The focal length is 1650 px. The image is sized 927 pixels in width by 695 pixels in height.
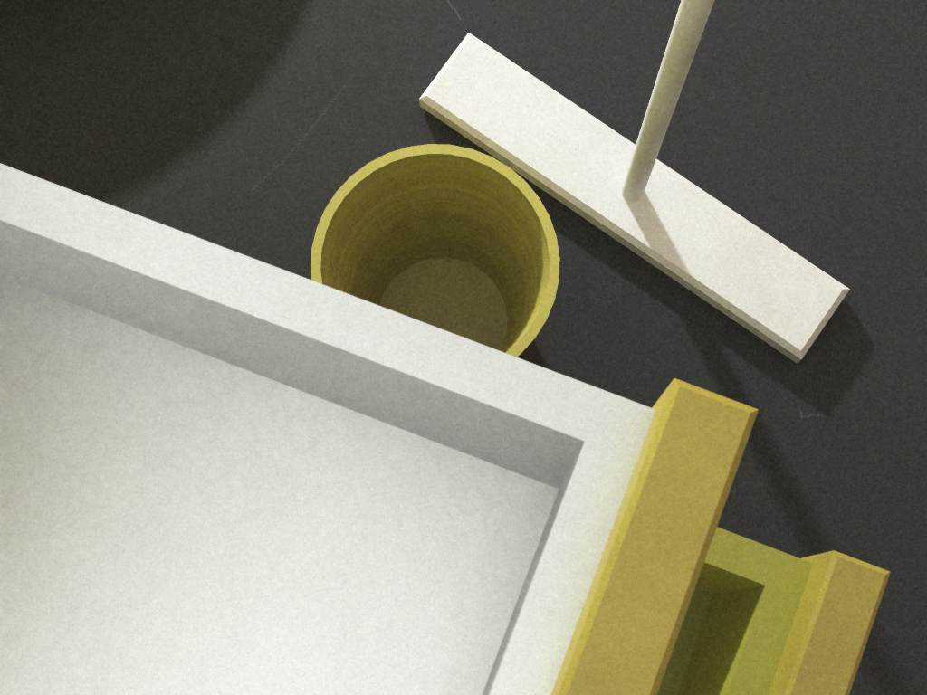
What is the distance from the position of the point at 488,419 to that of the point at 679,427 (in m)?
0.04

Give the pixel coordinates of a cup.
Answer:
[443, 244]

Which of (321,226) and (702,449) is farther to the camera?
(321,226)

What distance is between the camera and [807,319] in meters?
0.56

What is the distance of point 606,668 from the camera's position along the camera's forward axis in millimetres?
214

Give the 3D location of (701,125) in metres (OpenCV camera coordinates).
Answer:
(0.084, -0.079, 0.584)

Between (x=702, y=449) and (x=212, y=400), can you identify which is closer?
(x=702, y=449)

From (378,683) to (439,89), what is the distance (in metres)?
0.31

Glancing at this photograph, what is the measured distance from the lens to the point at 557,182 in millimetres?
569

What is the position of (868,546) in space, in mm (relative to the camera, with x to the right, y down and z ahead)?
(137, 67, 558)

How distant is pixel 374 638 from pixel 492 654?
23mm

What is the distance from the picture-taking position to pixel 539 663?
0.23m

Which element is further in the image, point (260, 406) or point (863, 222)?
point (863, 222)

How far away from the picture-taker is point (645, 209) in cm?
56.7

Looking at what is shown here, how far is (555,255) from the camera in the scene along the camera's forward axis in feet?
1.58

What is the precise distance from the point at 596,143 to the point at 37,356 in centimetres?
29.0

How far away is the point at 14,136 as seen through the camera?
0.59 meters

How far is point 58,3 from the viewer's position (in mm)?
595
